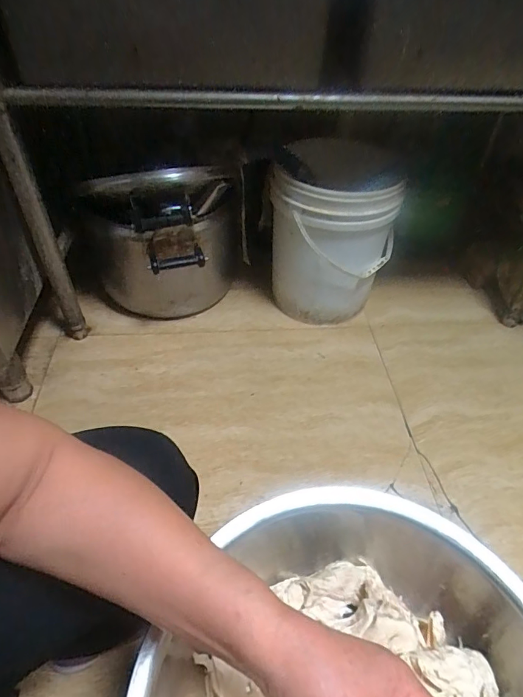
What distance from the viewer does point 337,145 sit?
1.025m

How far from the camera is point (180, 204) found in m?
0.913

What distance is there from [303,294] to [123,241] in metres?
0.455

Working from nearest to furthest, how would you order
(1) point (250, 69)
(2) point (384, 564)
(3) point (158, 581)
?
(3) point (158, 581) < (2) point (384, 564) < (1) point (250, 69)

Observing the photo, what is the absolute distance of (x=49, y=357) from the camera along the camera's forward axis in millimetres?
1060

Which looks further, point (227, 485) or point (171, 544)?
point (227, 485)

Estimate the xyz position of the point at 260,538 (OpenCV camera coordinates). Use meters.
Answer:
(-0.001, 0.201, 0.461)

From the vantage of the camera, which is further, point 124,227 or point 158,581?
point 124,227

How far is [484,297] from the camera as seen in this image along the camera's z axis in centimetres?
126.5

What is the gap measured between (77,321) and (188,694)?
858 mm

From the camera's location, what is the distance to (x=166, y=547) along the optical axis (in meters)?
0.284

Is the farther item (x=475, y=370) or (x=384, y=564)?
(x=475, y=370)

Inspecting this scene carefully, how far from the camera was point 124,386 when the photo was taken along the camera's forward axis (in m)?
1.016

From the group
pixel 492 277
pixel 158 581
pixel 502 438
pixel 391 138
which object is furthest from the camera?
pixel 492 277

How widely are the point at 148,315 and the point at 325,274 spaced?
492mm

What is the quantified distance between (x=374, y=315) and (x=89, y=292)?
2.544 feet

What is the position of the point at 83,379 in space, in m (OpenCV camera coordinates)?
(-0.418, 0.073, 1.019)

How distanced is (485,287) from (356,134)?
0.600 m

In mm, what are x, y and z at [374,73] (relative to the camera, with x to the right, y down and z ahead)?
(220, -536, 847)

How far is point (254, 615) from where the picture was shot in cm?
25.9

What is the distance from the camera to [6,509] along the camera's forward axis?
27.9 centimetres

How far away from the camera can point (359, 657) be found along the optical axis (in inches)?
9.86

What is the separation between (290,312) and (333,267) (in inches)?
8.43
